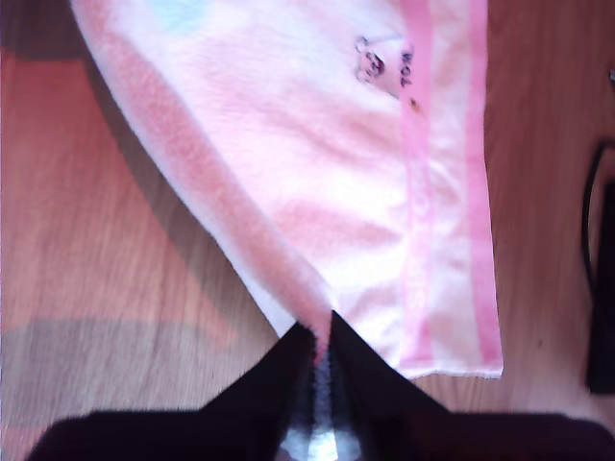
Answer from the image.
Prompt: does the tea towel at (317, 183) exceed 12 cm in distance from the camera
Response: yes

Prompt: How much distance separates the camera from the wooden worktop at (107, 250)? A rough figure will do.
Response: 17 cm

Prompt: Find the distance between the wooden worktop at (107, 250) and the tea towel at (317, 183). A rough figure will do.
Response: 10 cm

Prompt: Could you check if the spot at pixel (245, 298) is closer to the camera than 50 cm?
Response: yes

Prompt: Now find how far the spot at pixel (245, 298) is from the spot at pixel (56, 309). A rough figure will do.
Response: 8 cm

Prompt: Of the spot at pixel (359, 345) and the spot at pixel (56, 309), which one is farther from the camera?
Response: the spot at pixel (56, 309)

